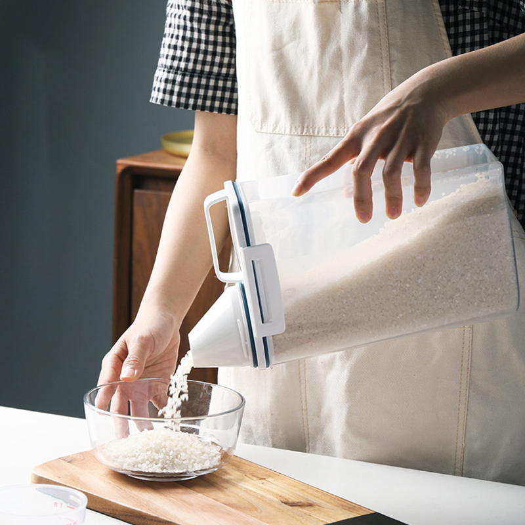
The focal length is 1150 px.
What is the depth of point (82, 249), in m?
2.37
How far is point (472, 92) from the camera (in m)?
0.92
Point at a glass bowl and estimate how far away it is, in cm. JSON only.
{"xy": [161, 435], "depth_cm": 98.9}
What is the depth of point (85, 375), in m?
2.42
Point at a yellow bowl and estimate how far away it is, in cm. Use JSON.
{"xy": [178, 142], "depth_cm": 199.2}
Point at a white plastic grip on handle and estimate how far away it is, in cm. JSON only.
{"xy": [212, 237], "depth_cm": 91.7}
